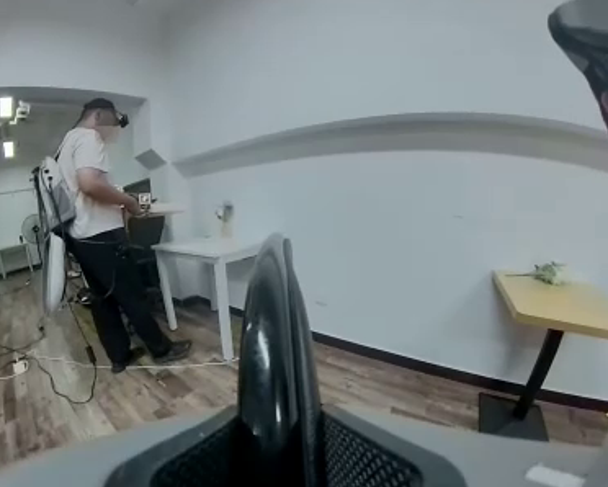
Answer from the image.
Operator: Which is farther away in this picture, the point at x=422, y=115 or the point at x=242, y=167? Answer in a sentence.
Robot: Of the two, the point at x=422, y=115 and the point at x=242, y=167, the farther is the point at x=242, y=167.
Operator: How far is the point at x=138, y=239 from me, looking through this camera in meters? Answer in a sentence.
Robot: From the viewpoint of this photo, the point at x=138, y=239 is 2.14 metres away.
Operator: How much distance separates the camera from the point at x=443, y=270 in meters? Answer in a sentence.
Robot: The camera depth at the point at x=443, y=270 is 1.32 metres.
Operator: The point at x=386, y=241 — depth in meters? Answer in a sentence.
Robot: The point at x=386, y=241 sits 1.48 metres from the camera.
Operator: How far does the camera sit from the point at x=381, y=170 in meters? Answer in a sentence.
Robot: The picture puts the point at x=381, y=170 at a depth of 1.45 metres.
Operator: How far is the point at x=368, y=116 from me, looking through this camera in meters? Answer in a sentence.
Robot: Measured from the camera, the point at x=368, y=116 is 1.31 metres away.
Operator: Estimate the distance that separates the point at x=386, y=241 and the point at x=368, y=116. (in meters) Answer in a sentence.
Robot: Taking depth into account, the point at x=386, y=241 and the point at x=368, y=116 are 0.71 metres apart.
